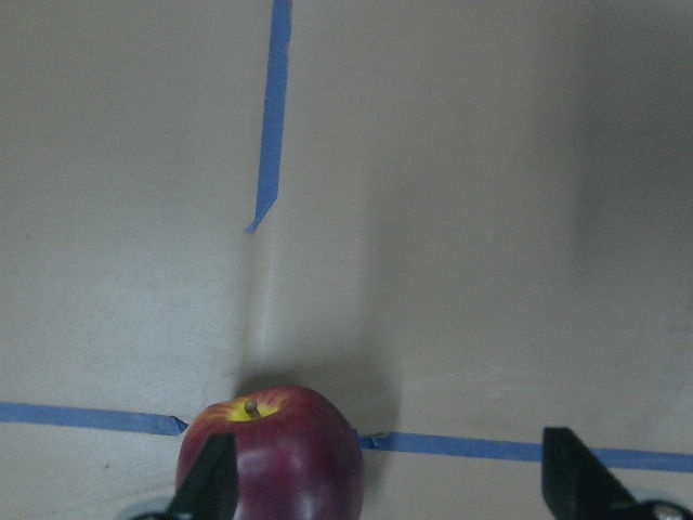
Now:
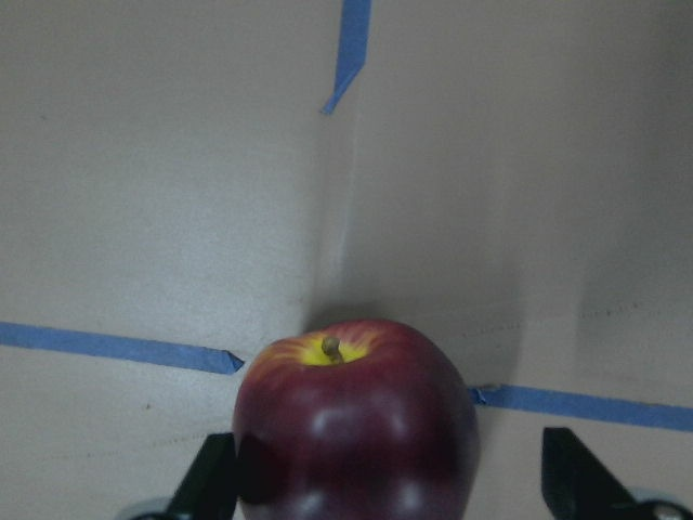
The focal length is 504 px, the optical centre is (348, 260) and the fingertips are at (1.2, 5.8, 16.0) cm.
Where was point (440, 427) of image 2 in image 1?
[327, 464]
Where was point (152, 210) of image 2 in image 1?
[114, 306]
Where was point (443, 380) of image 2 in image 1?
[330, 429]
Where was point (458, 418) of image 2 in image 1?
[342, 457]
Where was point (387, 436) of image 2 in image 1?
[288, 472]
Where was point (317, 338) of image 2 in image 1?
[242, 401]
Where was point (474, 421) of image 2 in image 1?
[360, 460]
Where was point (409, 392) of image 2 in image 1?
[304, 438]
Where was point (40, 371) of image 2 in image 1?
[14, 440]
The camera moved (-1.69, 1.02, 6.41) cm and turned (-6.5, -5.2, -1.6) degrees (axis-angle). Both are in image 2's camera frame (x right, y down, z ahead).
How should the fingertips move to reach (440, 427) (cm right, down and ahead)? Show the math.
Same point in image 1: (327, 464)
Lens distortion: small
Without the rotation = (327, 464) rotated by (6.5, 5.2, 1.6) degrees = (368, 400)
Disparity in x = 368 - 440 = -72 px
Pixels from centre = 368 - 348 = 20 px
Depth = (focal length · move right - pixels from centre · move ahead) / disparity = (504 · (-1.69) - 20 · 6.41) / (-72) = (-851.76 - 128.2) / (-72) = -979.96 / (-72) = 13.6 cm
Right of the camera = (x - centre x) · depth / focal length = (440 - 348) · 13.6 / 504 = 2.5 cm
Down from the camera = (y - centre y) · depth / focal length = (427 - 260) · 13.6 / 504 = 4.5 cm
Offset = (right, down, depth) - fingertips = (2.5, 4.5, 13.6) - (1.2, 5.8, 16.0) = (1.3, -1.3, -2.4) cm
Between the fingers? maybe
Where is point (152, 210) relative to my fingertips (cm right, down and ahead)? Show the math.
Same point in image 1: (114, 306)
Lens distortion: small
Without the rotation = (114, 306) rotated by (6.5, 5.2, 1.6) degrees = (168, 242)
Disparity in y = 242 - 210 = 32 px
Pixels from centre = 242 - 260 = -18 px
Depth = (focal length · move down - pixels from centre · move ahead) / disparity = (504 · 1.02 - (-18) · 6.41) / 32 = (514.08 - (-115.38)) / 32 = 629.46 / 32 = 19.7 cm
Right of the camera = (x - centre x) · depth / focal length = (152 - 348) · 19.7 / 504 = -7.7 cm
Down from the camera = (y - centre y) · depth / focal length = (210 - 260) · 19.7 / 504 = -2.0 cm
Offset = (right, down, depth) - fingertips = (-7.7, -2.0, 19.7) - (1.2, 5.8, 16.0) = (-8.9, -7.8, 3.7) cm
Between the fingers? no
